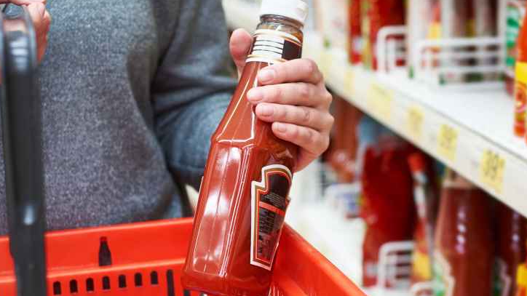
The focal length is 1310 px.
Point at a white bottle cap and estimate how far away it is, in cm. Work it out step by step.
Location: (284, 7)
Endpoints: (262, 3), (308, 11)
Size in pixels = √((308 − 262)² + (11 − 3)²) = 47 px
Real size ≈ 3.4 cm
Distance from the camera = focal length × real size / size in pixels = 1310 × 3.4 / 47 = 94.8 cm
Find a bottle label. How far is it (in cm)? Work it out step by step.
Location: (268, 213)
Endpoints: (260, 266), (276, 164)
Size in pixels = √((276 − 260)² + (266 − 164)²) = 103 px
Real size ≈ 7.3 cm
Distance from the camera = focal length × real size / size in pixels = 1310 × 7.3 / 103 = 92.8 cm
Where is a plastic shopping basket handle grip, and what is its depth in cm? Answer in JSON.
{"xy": [22, 172], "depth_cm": 75.7}
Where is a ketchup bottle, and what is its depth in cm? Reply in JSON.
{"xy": [247, 176], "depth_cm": 92.1}
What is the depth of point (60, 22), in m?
1.08
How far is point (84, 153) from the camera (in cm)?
109.7
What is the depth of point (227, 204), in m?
0.92
